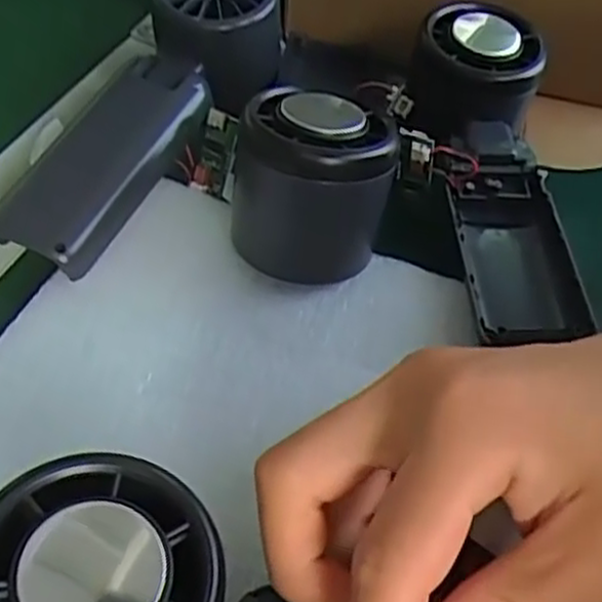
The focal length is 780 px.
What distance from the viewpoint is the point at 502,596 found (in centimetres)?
16.6

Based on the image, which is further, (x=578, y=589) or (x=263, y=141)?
(x=263, y=141)

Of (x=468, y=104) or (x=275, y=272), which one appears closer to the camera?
(x=275, y=272)

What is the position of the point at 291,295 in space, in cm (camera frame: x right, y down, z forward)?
(-0.3, -0.2, 28.3)

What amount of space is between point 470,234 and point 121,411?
0.15m

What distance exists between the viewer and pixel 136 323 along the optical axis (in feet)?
0.90

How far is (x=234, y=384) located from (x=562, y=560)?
127 millimetres

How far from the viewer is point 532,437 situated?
166 mm

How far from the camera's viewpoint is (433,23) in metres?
0.33

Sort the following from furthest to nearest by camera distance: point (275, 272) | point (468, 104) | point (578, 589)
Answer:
1. point (468, 104)
2. point (275, 272)
3. point (578, 589)

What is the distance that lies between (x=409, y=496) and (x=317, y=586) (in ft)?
0.12

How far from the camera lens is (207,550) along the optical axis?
0.568 feet

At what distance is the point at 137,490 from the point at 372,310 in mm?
128

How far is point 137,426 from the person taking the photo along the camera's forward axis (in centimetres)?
24.6

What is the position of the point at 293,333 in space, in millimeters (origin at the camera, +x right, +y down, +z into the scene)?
(-2, 12, 275)

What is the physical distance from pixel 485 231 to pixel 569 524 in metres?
0.16

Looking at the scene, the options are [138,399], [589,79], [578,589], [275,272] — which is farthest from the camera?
[589,79]

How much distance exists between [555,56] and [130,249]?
0.22 meters

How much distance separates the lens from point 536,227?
0.31m

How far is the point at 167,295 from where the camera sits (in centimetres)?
28.3

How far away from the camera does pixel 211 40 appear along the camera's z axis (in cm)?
32.7

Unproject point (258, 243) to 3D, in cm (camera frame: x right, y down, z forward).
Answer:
(-1.5, -2.1, 28.8)

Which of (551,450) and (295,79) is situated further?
(295,79)
